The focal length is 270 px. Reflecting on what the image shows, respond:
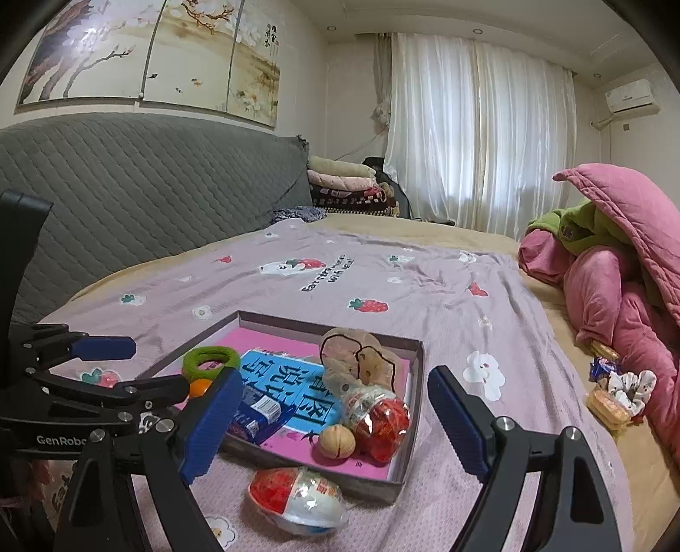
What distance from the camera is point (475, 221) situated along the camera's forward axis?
8.116 ft

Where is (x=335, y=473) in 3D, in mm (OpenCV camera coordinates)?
(-3, 141, 153)

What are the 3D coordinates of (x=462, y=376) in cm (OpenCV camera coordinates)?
(16.4, 13.1, 31.0)

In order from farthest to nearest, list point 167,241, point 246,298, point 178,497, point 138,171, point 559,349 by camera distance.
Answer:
point 167,241, point 138,171, point 246,298, point 559,349, point 178,497

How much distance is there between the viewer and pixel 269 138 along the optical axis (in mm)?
1509

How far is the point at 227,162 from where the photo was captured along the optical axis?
1116 millimetres

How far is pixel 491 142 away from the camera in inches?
84.83

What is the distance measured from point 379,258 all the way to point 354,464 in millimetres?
632

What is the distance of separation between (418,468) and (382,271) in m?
0.542

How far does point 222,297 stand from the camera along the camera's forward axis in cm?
50.6

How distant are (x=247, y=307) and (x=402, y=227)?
1.092 metres

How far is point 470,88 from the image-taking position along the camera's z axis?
2.036m

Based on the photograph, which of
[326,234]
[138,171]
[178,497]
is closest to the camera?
[178,497]

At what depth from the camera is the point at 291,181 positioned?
1677 millimetres

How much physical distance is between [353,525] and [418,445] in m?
0.103

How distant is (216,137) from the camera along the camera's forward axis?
1031 millimetres

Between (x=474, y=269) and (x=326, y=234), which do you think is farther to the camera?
(x=326, y=234)

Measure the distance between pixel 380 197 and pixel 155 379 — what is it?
79.25 inches

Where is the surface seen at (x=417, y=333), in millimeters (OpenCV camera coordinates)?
(130, 96, 428)

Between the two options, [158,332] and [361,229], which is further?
[361,229]

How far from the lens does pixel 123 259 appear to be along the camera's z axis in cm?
64.2

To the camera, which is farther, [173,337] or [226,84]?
[226,84]

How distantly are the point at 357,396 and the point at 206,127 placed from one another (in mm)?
1267
